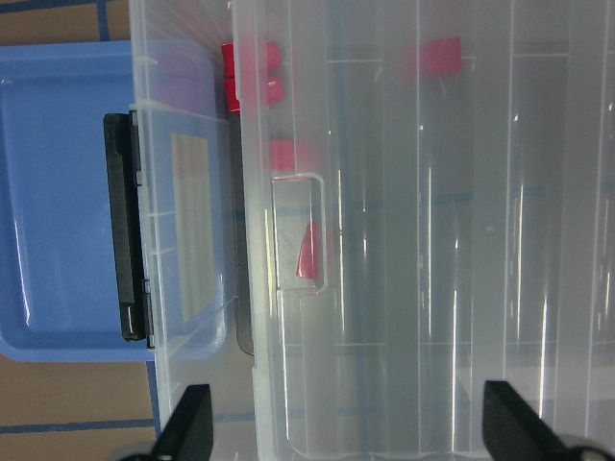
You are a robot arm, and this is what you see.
Input: Are the camera and the spot at (349, 162) separated by more than 30 cm? Yes or no?
Output: yes
Input: For this image, determine the depth of the spot at (32, 221). [cm] Digits only.
Output: 49.6
Input: What's the z-distance of the spot at (128, 147) from the camera in cm? Digits only.
Output: 33.3
Input: Give me the depth of the spot at (223, 261). [cm] Digits only.
Output: 45.1
Input: Is the spot at (29, 362) nearer to the point the photo was taken from than the spot at (191, 347)? Yes or no?
Output: no
Input: So how far is the spot at (194, 100) from the spot at (191, 347) in cm? Digits only.
Output: 21.0
